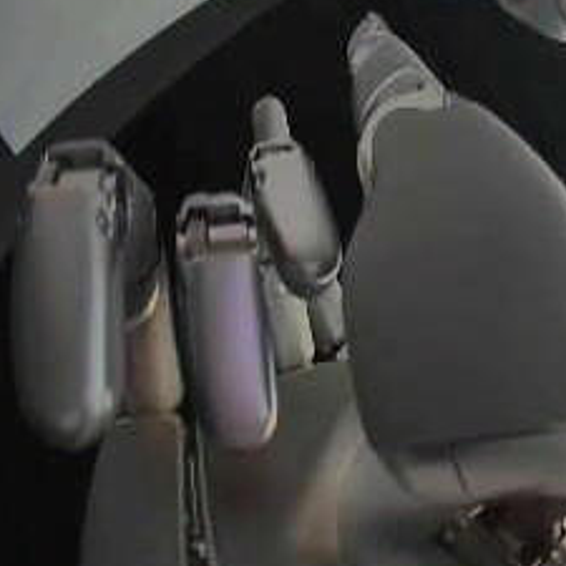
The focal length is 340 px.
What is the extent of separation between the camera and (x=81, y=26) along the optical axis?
0.152m

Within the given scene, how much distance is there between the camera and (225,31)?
317mm

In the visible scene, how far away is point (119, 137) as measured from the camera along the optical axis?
293mm

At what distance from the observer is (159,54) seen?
0.258m

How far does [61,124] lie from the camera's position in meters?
0.213

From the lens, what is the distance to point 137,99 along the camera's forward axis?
0.908 feet

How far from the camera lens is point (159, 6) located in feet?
0.638

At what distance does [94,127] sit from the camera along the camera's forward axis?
25.1 cm
